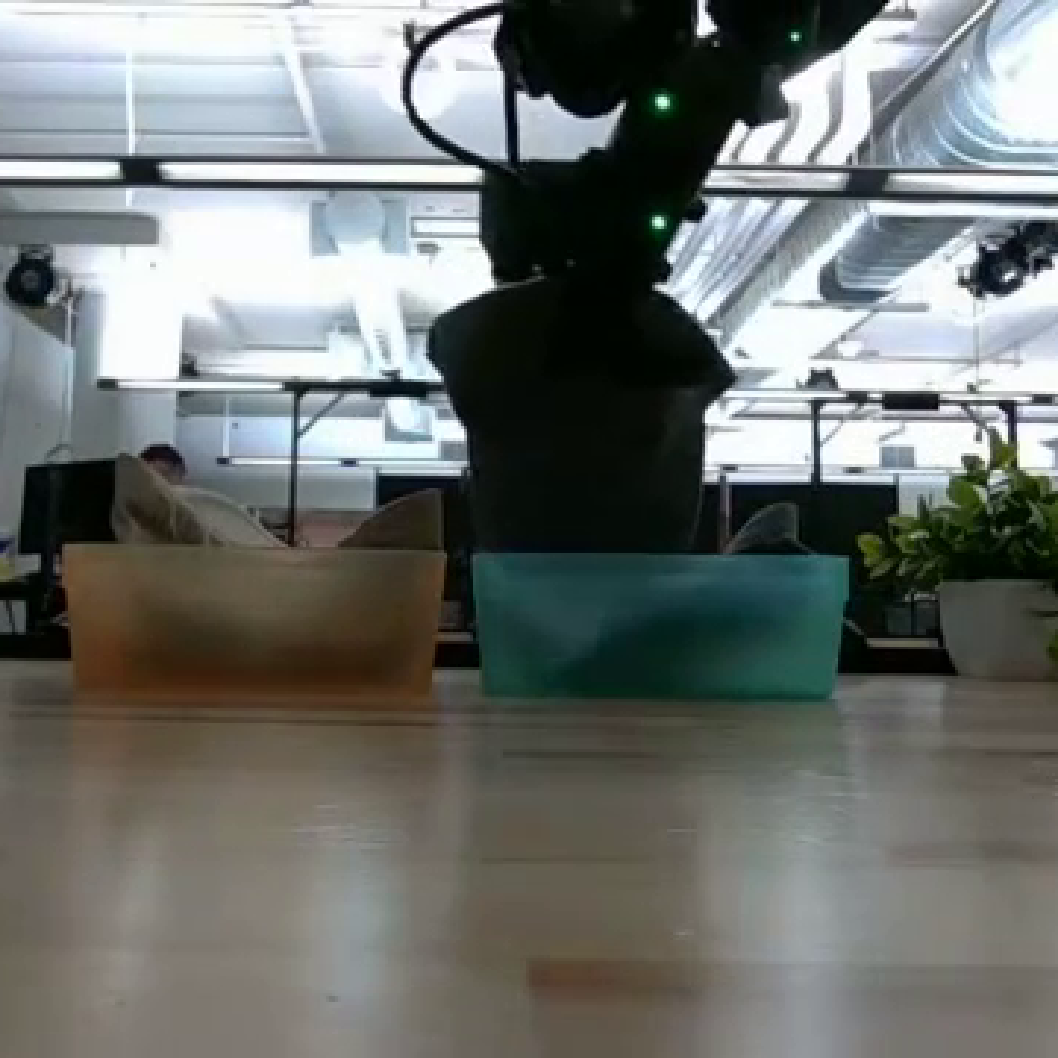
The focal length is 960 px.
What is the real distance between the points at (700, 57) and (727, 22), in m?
0.035
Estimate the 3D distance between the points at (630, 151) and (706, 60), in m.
0.054
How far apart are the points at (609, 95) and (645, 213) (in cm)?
6.4
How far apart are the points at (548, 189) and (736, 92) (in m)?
0.110
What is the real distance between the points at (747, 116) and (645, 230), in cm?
7.9
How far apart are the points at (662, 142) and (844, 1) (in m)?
0.106
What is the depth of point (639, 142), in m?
0.489
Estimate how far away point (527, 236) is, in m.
0.499
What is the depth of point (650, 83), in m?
0.474
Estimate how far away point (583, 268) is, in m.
0.530
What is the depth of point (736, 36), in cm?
48.5
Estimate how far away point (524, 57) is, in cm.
51.5
